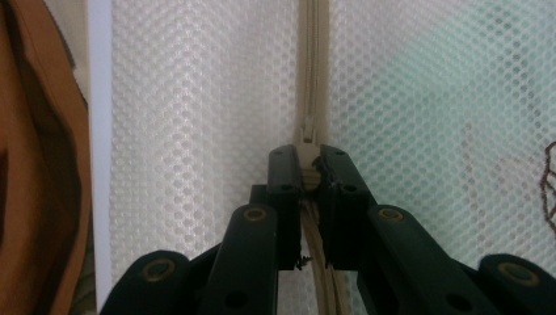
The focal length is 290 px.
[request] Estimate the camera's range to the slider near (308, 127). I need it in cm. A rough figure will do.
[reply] 10 cm
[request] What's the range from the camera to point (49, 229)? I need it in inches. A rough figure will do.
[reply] 7 in
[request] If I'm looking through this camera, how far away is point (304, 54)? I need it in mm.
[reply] 102 mm
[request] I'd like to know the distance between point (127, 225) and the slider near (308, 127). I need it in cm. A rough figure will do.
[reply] 8 cm
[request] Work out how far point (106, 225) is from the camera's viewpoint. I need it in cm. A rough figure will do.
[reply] 11 cm
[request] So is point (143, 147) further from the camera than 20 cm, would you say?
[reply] No
